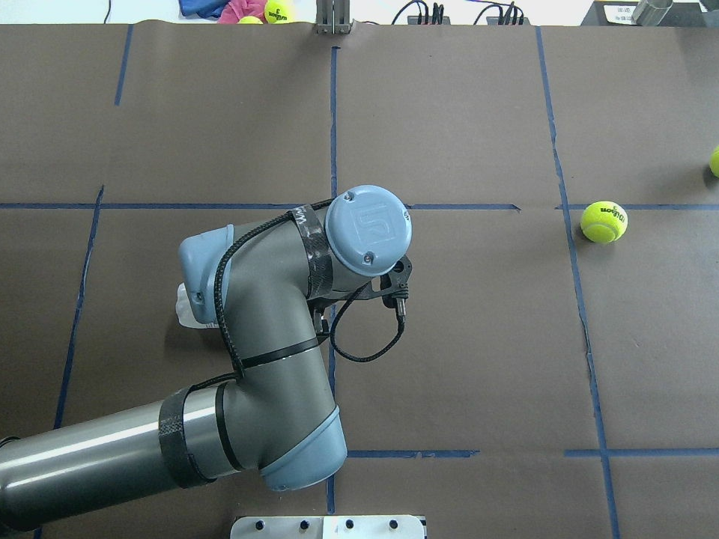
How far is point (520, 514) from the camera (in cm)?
73.1
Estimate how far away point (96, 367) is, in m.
0.80
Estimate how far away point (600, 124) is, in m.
0.96
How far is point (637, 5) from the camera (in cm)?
109.6
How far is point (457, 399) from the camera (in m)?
0.79
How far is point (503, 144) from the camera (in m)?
0.94
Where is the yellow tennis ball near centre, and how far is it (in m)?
(604, 222), 0.825 m
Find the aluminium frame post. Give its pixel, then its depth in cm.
(332, 16), 99.0 cm
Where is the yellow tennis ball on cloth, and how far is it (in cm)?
(275, 11), 111.8 cm
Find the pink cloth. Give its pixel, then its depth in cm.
(234, 10), 116.0 cm
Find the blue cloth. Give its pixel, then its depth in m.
(210, 8), 1.173 m
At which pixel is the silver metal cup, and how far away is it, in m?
(648, 13), 1.079 m
